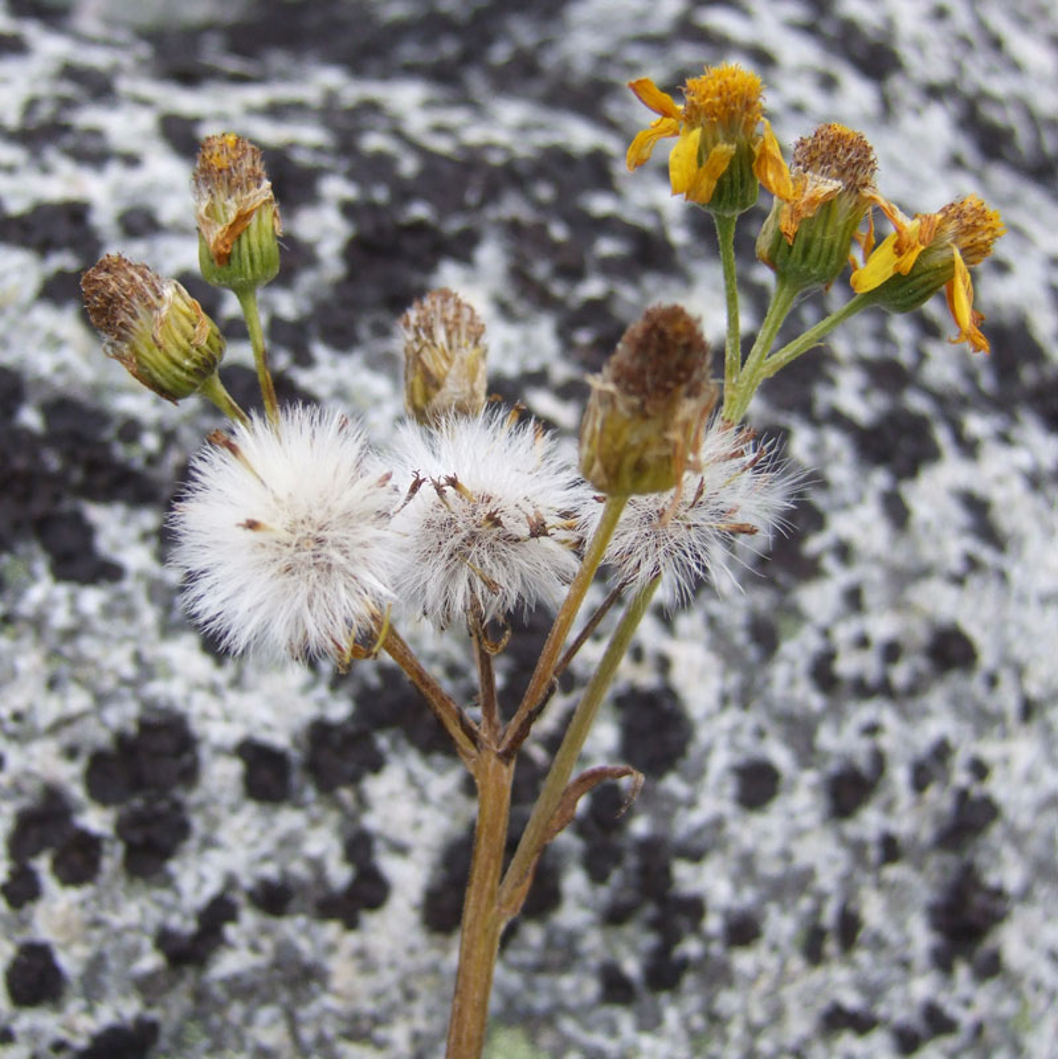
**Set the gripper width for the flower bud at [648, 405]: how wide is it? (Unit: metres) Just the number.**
0.008

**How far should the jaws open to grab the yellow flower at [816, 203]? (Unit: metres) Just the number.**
0.009

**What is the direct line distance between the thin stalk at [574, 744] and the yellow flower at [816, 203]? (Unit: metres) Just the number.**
0.044

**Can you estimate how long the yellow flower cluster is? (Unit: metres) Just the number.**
0.031

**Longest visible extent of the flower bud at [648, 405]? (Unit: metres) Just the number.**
0.013

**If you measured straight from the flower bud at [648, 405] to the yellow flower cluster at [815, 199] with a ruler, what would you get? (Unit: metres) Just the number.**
0.023

